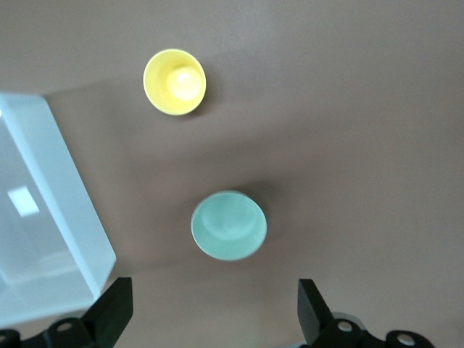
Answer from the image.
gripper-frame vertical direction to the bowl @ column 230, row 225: down
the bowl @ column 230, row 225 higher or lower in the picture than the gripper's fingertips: higher
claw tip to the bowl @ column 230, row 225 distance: 0.342 m
